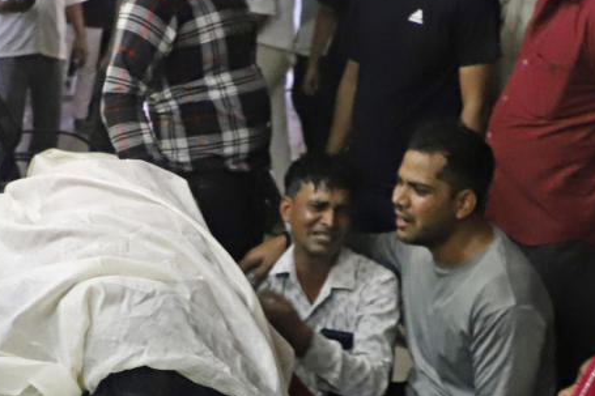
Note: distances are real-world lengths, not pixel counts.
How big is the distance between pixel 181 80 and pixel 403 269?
2.10 ft

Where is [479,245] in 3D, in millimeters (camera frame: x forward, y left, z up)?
(2244, -356, -92)

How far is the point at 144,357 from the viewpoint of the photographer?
1.53 meters

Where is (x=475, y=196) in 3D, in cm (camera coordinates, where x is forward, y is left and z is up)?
(222, -34, 0)

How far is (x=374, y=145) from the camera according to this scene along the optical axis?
9.71 feet

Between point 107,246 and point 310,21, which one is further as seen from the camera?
point 310,21

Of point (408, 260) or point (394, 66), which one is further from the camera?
point (394, 66)

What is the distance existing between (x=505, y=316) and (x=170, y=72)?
92 centimetres

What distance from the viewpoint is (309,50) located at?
510 cm

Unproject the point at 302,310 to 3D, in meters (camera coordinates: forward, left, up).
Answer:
(2.43, -0.01, -0.24)

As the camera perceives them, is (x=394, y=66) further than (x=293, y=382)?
Yes

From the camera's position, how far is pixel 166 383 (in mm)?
1563

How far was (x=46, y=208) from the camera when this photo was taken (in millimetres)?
1889

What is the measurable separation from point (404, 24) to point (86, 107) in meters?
4.22

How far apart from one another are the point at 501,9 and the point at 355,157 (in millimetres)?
665

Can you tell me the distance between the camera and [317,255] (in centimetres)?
241

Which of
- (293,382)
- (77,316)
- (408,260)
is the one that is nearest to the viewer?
(77,316)

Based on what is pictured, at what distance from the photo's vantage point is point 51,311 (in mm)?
1601

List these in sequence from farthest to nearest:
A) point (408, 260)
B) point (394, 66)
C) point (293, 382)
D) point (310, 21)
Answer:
point (310, 21) > point (394, 66) > point (408, 260) > point (293, 382)

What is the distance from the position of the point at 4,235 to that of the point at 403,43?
4.55 feet

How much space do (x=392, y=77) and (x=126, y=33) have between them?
769 millimetres

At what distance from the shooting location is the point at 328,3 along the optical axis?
4.09 meters

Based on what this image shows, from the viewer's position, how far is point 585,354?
103 inches
